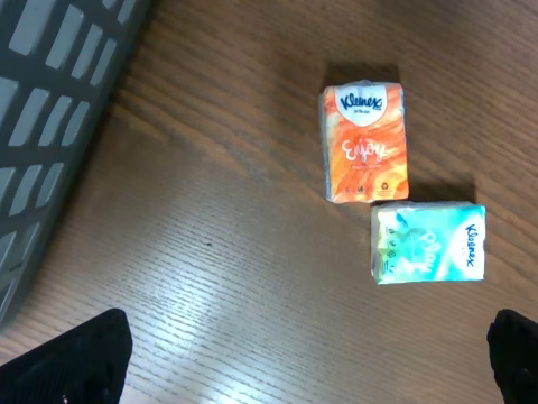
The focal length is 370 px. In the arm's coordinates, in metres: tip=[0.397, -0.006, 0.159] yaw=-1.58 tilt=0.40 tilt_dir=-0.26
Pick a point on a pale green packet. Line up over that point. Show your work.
Pale green packet: pixel (427, 235)
Spot straight below the gripper: (280, 234)
Error right in the picture ≈ 0.095 m
Error up in the picture ≈ 0.005 m
Picture right, in the arm's axes = (cos(yaw), sin(yaw)) = (cos(-1.58), sin(-1.58)) = (-0.009, -1.000)
Picture up, in the arm's axes = (-sin(yaw), cos(yaw)) = (1.000, -0.009)
Move = error right * picture right + error up * picture up = 0.095 * (-0.009, -1.000) + 0.005 * (1.000, -0.009) = (0.004, -0.095) m
New position = tip + move = (0.397, -0.006) + (0.004, -0.095) = (0.401, -0.101) m
Distance to move = sqrt(0.004^2 + (-0.095)^2) = 0.095 m
Lined up before moving (within 0.02 m)? 0.095 >= 0.02, so no
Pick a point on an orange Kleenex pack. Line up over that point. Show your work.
Orange Kleenex pack: pixel (362, 104)
Spot straight below the gripper: (280, 234)
Error right in the picture ≈ 0.050 m
Error up in the picture ≈ 0.087 m
Picture right, in the arm's axes = (cos(yaw), sin(yaw)) = (cos(-1.58), sin(-1.58)) = (-0.009, -1.000)
Picture up, in the arm's axes = (-sin(yaw), cos(yaw)) = (1.000, -0.009)
Move = error right * picture right + error up * picture up = 0.050 * (-0.009, -1.000) + 0.087 * (1.000, -0.009) = (0.087, -0.051) m
New position = tip + move = (0.397, -0.006) + (0.087, -0.051) = (0.484, -0.057) m
Distance to move = sqrt(0.087^2 + (-0.051)^2) = 0.101 m
Lined up before moving (within 0.02 m)? 0.101 >= 0.02, so no
